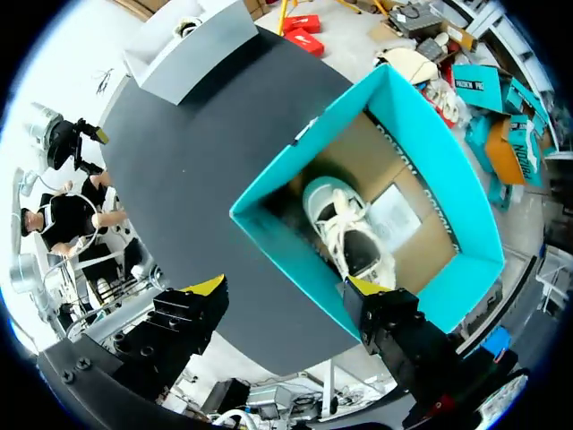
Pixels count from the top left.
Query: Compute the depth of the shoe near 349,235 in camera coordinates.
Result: 10.9in
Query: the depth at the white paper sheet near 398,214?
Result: 12.8in
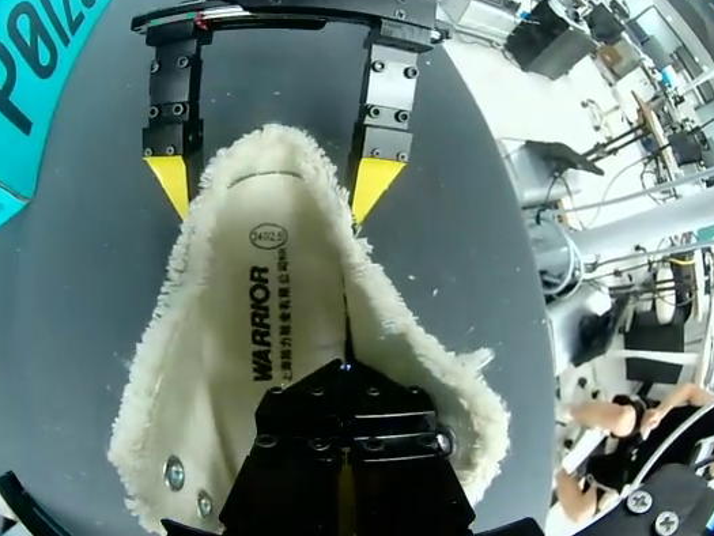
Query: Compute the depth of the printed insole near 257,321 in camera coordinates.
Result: 4.9in
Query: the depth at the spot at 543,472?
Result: 6.7in
